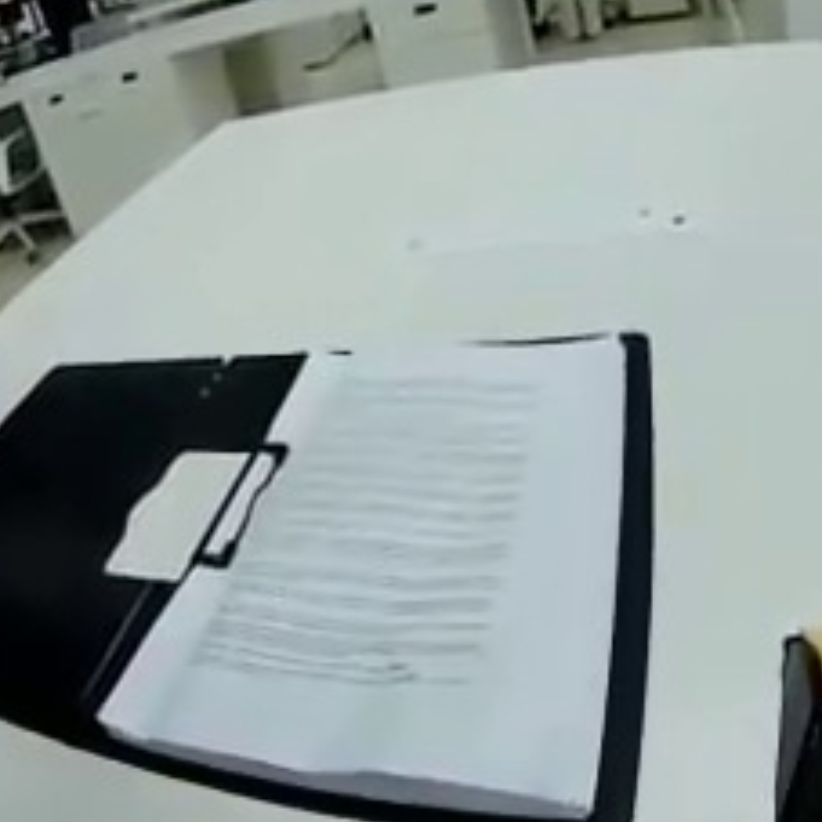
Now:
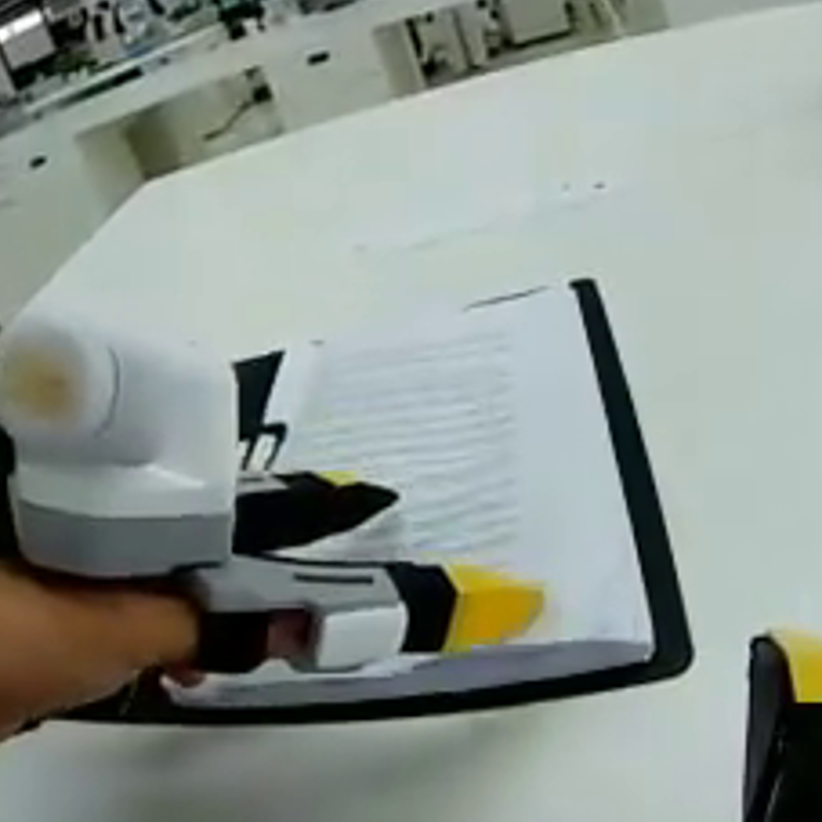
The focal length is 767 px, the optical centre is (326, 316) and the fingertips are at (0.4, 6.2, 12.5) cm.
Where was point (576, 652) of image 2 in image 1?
[512, 796]
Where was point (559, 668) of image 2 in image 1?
[493, 805]
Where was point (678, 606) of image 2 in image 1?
[631, 768]
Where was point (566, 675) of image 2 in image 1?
[500, 814]
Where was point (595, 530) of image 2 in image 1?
[566, 661]
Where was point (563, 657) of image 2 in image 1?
[498, 796]
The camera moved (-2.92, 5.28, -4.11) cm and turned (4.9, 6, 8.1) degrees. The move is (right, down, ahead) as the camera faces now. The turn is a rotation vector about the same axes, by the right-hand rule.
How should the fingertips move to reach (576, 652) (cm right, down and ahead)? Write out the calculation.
Match in image 1: (512, 796)
Lens distortion: too large to triangulate
Estimated depth ≈ 26.3 cm
Right of the camera ≈ 9.6 cm
Down from the camera ≈ 12.9 cm
From the fingertips = (right, down, depth) - fingertips = (9.6, 12.9, 26.3) - (0.4, 6.2, 12.5) = (9.2, 6.7, 13.8) cm
Between the fingers? no
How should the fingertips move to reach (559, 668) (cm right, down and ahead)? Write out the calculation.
Match in image 1: (493, 805)
Lens distortion: too large to triangulate
Estimated depth ≈ 26.5 cm
Right of the camera ≈ 9.0 cm
Down from the camera ≈ 13.6 cm
From the fingertips = (right, down, depth) - fingertips = (9.0, 13.6, 26.5) - (0.4, 6.2, 12.5) = (8.6, 7.4, 14.0) cm
Between the fingers? no
